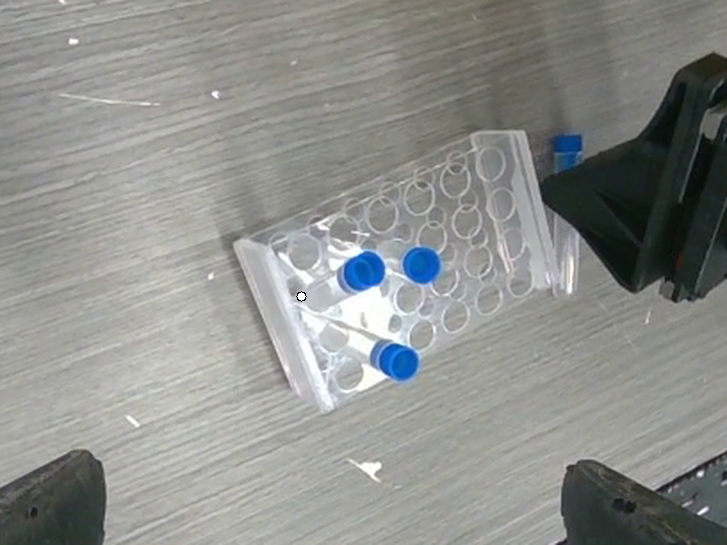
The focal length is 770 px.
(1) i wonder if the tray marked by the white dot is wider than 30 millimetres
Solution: Yes
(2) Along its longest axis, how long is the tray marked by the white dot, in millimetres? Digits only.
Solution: 136
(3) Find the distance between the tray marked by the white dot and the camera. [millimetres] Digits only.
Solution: 314
